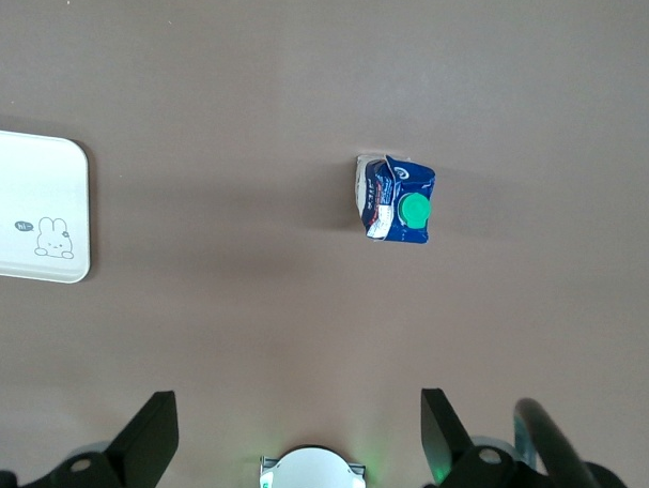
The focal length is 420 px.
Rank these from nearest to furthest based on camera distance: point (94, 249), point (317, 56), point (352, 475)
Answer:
point (317, 56) < point (94, 249) < point (352, 475)

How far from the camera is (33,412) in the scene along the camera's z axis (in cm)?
72.0

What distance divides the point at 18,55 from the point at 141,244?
0.991ft

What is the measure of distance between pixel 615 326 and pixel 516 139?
349 millimetres

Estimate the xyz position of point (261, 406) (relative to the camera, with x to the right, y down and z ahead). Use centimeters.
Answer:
(-10.8, 27.7, 70.6)

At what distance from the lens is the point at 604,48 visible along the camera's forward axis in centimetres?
54.8

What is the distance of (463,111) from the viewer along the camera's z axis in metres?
0.574

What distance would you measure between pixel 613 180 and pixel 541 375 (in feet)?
1.073

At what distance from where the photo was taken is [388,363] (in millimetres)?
679

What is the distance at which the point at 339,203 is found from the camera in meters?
0.611

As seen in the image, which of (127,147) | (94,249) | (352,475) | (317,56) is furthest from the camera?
(352,475)

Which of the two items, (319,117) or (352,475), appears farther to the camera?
(352,475)

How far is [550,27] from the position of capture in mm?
543

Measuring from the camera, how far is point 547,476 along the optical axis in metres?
0.098

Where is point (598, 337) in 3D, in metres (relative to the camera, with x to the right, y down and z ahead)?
(0.443, 0.151, 0.660)

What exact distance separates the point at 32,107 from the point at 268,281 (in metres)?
0.418

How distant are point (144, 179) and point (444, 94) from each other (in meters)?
0.445

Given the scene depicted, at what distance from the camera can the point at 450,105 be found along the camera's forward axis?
1.876 feet

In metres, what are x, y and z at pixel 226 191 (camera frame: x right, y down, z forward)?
(-0.145, -0.078, 0.609)

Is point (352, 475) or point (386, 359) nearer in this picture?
point (386, 359)

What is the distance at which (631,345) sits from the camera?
2.173ft

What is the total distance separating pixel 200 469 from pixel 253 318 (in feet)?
1.056
